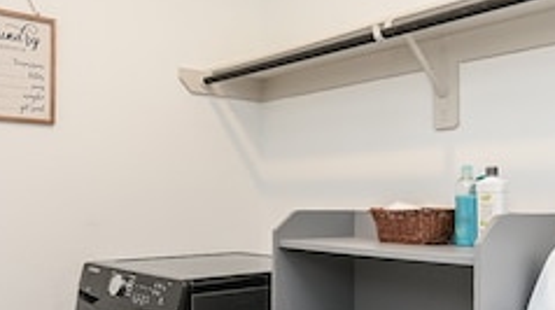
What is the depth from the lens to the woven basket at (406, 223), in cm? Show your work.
Edge pixels: (374, 225), (454, 225)
Actual size across the line of sight ≈ 20.6 cm
Size in the image = 454 - 374 = 80 px
Focal length ≈ 620 px
Distance = focal length * actual size / size in the image = 620 * 20.6 / 80 = 159.7 cm
